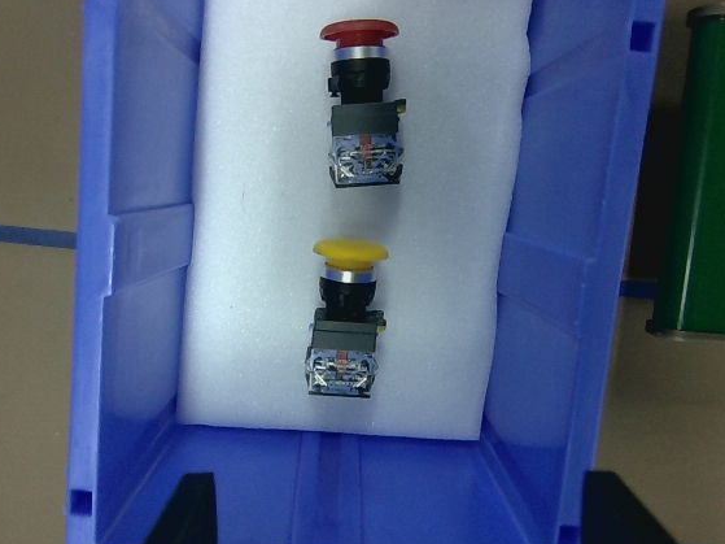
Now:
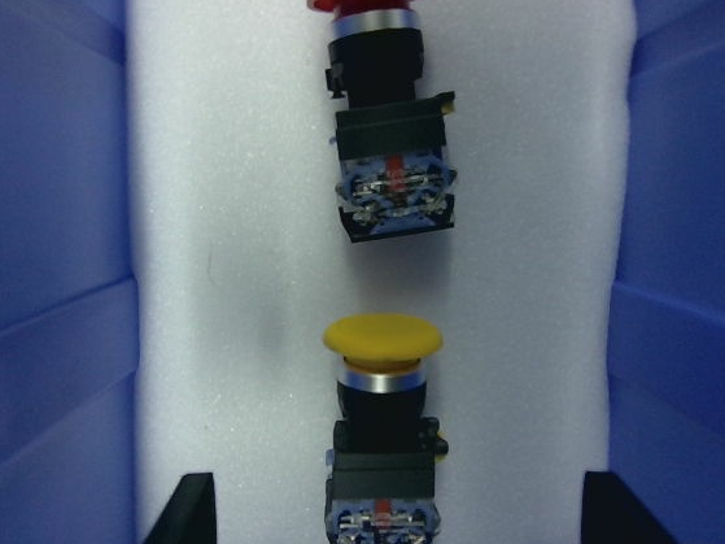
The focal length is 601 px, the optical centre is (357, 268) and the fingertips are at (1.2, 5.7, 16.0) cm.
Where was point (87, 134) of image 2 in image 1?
[176, 107]
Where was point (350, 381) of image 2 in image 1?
[328, 275]
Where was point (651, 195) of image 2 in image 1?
[532, 176]
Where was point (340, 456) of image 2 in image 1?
[318, 322]
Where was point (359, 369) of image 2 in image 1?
[334, 268]
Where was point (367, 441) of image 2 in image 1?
[336, 314]
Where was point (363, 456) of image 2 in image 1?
[333, 322]
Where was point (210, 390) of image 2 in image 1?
[236, 282]
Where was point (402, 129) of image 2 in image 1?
[372, 119]
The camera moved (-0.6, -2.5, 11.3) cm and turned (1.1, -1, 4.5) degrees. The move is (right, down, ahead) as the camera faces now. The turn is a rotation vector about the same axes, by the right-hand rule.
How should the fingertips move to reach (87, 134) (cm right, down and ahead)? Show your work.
In image 1: (176, 107)
Lens distortion: small
Corrected for the turn = (176, 107) rotated by (-1.1, 1, -4.5) degrees = (177, 134)
Disparity in x = 177 - 87 = 90 px
Pixels from centre = 177 - 357 = -180 px
Depth = (focal length × move right - pixels from centre × move ahead) / disparity = (601 × (-0.6) - (-180) × 11.3) / 90 = (-360.6 - (-2034)) / 90 = 1673.4 / 90 = 18.6 cm
Right of the camera = (x - centre x) × depth / focal length = (87 - 357) × 18.6 / 601 = -8.4 cm
Down from the camera = (y - centre y) × depth / focal length = (134 - 268) × 18.6 / 601 = -4.1 cm
Offset = (right, down, depth) - fingertips = (-8.4, -4.1, 18.6) - (1.2, 5.7, 16.0) = (-9.6, -9.8, 2.6) cm
Between the fingers? no
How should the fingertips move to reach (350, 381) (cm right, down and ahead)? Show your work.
In image 1: (328, 275)
Lens distortion: small
Corrected for the turn = (328, 275) rotated by (-1.1, 1, -4.5) degrees = (340, 288)
Disparity in y = 288 - 381 = -93 px
Pixels from centre = 288 - 268 = 20 px
Depth = (focal length × move down - pixels from centre × move ahead) / disparity = (601 × (-2.5) - 20 × 11.3) / (-93) = (-1502.5 - 226) / (-93) = -1728.5 / (-93) = 18.6 cm
Right of the camera = (x - centre x) × depth / focal length = (350 - 357) × 18.6 / 601 = -0.2 cm
Down from the camera = (y - centre y) × depth / focal length = (381 - 268) × 18.6 / 601 = 3.5 cm
Offset = (right, down, depth) - fingertips = (-0.2, 3.5, 18.6) - (1.2, 5.7, 16.0) = (-1.4, -2.2, 2.6) cm
Between the fingers? no
